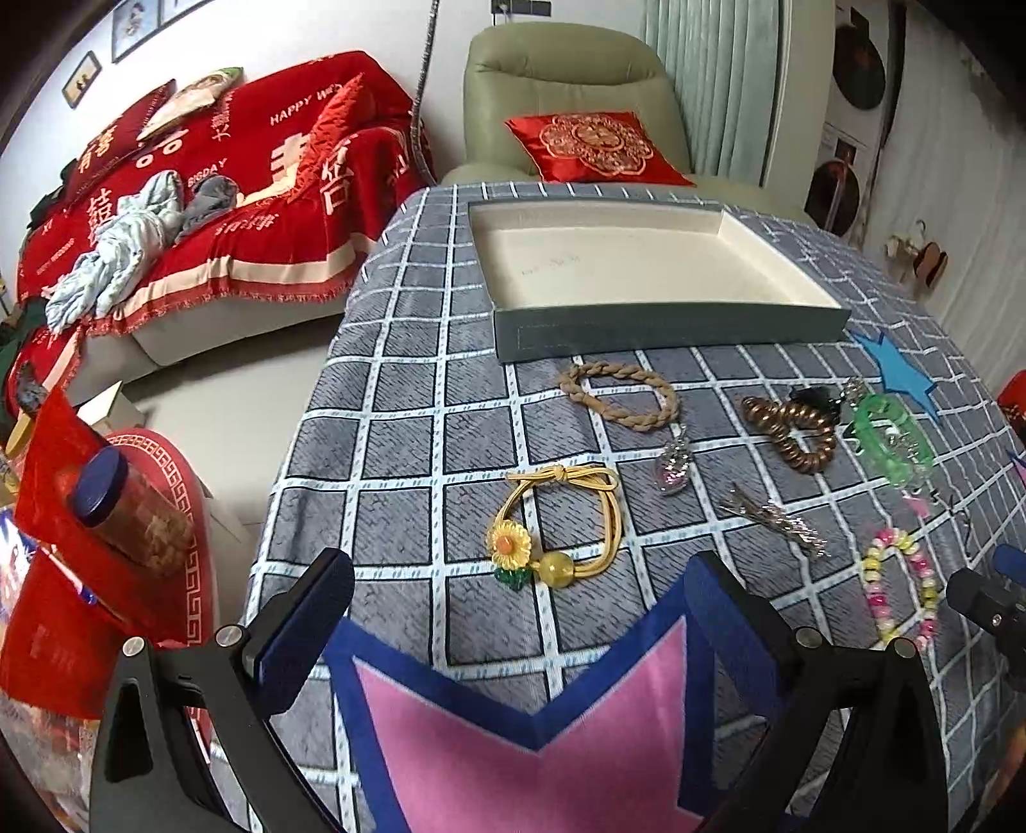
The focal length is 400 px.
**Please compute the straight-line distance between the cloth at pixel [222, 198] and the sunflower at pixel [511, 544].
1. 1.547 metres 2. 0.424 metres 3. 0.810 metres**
1

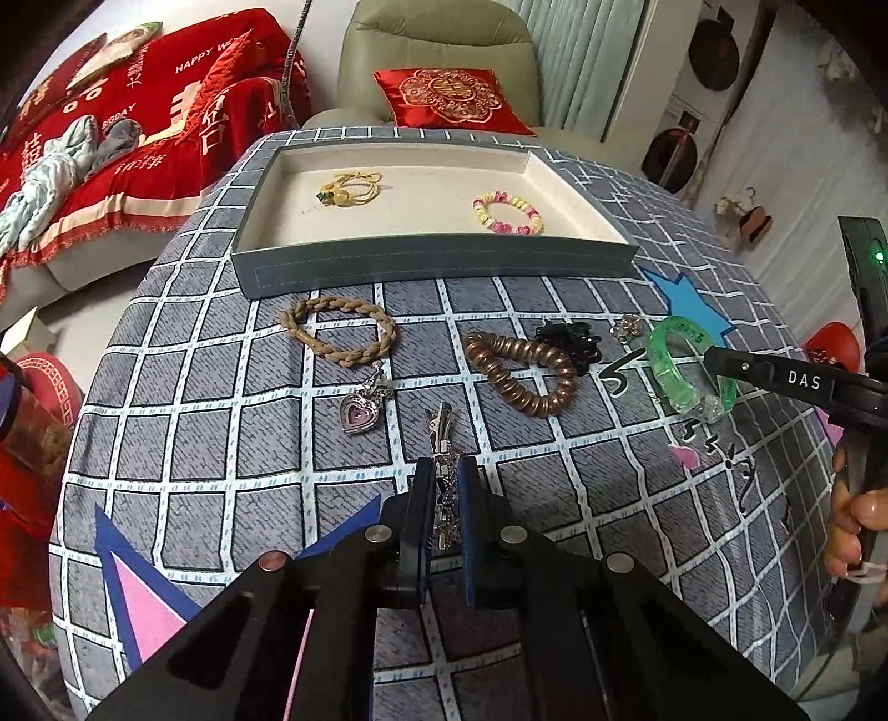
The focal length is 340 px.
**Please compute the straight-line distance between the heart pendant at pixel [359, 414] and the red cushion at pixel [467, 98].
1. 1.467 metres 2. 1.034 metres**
2

